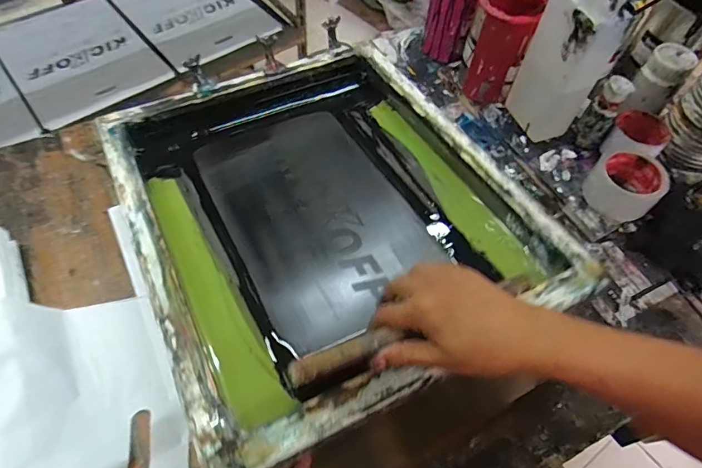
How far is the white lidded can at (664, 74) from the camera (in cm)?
66.7
